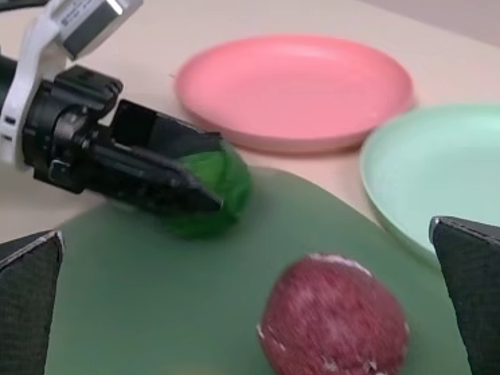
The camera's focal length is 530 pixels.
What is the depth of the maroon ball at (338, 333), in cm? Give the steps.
Actual size ≈ 5.8 cm
Edge pixels: (269, 298), (400, 364)
Apparent size = sqrt((400 - 269)^2 + (364 - 298)^2) = 147 px
Distance from the camera = focal length * actual size / apparent size = 530 * 5.8 / 147 = 20.9 cm
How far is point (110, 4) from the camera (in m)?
0.265
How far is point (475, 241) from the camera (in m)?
0.085
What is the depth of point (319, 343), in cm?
20.3
